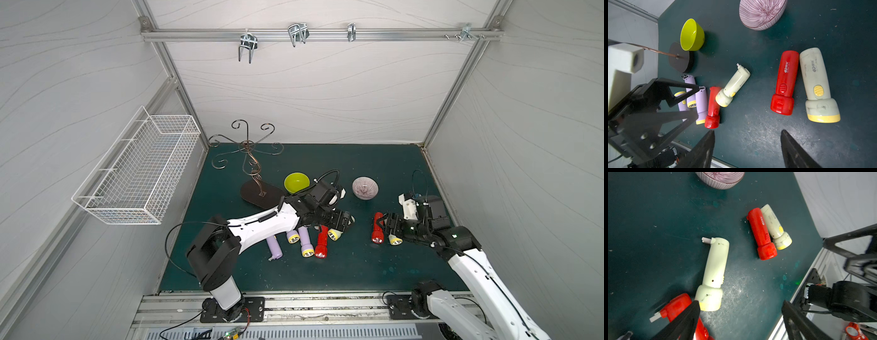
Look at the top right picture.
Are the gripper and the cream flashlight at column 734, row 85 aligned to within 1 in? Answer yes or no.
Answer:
no
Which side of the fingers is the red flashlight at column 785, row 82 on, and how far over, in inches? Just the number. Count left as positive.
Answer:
-3.0
